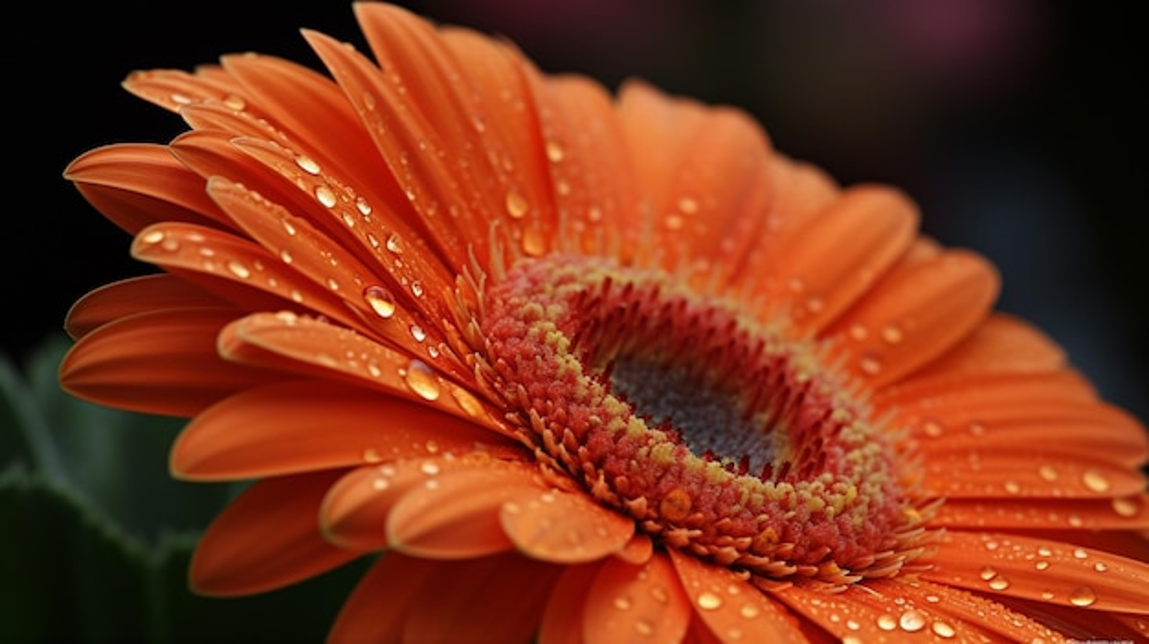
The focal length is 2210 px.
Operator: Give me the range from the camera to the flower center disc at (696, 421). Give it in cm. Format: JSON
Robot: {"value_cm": 20.4}
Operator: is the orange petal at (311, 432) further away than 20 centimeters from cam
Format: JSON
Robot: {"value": false}
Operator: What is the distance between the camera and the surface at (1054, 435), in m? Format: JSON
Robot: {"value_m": 0.206}
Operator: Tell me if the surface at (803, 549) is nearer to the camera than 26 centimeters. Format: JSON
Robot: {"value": true}
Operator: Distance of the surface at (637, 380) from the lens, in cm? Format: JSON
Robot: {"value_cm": 20.4}
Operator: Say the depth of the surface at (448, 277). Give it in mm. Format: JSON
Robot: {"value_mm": 188}
